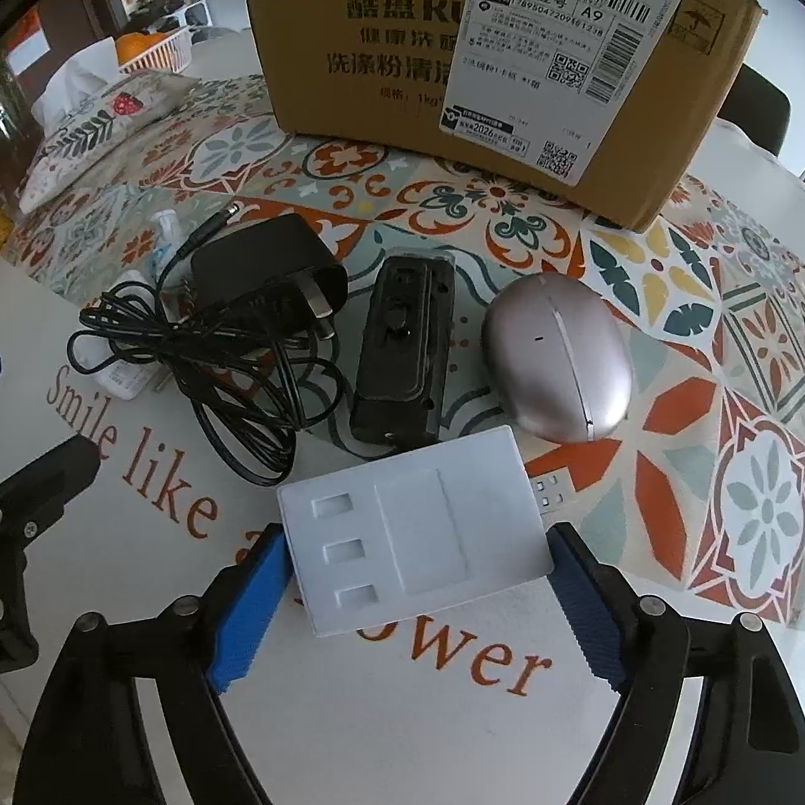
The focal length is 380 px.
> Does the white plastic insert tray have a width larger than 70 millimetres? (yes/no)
No.
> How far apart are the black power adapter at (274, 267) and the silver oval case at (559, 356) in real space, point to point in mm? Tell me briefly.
Just about 99 millimetres.
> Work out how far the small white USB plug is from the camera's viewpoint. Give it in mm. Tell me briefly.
126 millimetres, roughly.
